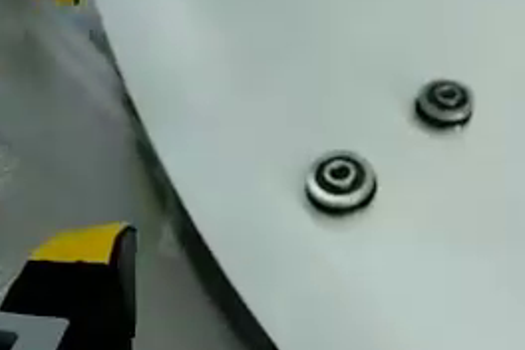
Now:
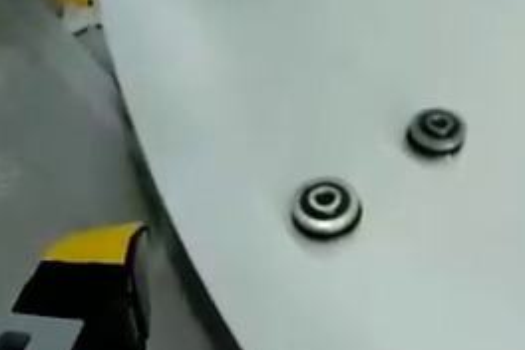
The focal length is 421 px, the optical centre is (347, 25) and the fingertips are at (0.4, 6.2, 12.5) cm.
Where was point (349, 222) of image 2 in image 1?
[364, 196]
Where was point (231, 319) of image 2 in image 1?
[249, 299]
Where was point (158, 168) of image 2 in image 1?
[163, 150]
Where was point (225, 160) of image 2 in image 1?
[232, 139]
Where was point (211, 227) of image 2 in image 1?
[224, 208]
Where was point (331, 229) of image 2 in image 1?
[346, 204]
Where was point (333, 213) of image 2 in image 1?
[348, 188]
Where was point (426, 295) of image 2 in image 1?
[446, 267]
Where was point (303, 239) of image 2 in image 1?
[318, 215]
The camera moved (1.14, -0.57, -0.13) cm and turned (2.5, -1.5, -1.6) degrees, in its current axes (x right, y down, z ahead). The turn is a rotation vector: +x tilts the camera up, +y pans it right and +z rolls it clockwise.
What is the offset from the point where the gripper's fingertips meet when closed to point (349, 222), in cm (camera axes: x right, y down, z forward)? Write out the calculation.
Match in image 1: (364, 196)
Lens distortion: noticeable, but triangulation still works here
Without the rotation = (364, 196) rotated by (-2.5, 1.5, 1.6) degrees = (370, 219)
Shift in x = 370 − 349 = 21 px
Pixels from centre = 370 − 347 = 23 px
Depth = (focal length × move right − pixels from centre × move ahead) / shift = (421 × 1.14 − 23 × (-0.13)) / 21 = (479.94 − (-2.99)) / 21 = 482.93 / 21 = 23.0 cm
Right of the camera ≈ 0.1 cm
Down from the camera ≈ 11.7 cm
Offset = (right, down, depth) − fingertips = (0.1, 11.7, 23.0) − (0.4, 6.2, 12.5) = (-0.3, 5.5, 10.5) cm
Between the fingers? no
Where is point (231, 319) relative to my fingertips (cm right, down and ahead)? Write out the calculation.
Match in image 1: (249, 299)
Lens distortion: too large to triangulate
Estimated depth ≈ 18.0 cm
Right of the camera ≈ -6.2 cm
Down from the camera ≈ 15.8 cm
Offset = (right, down, depth) − fingertips = (-6.2, 15.8, 18.0) − (0.4, 6.2, 12.5) = (-6.6, 9.6, 5.5) cm
Between the fingers? no
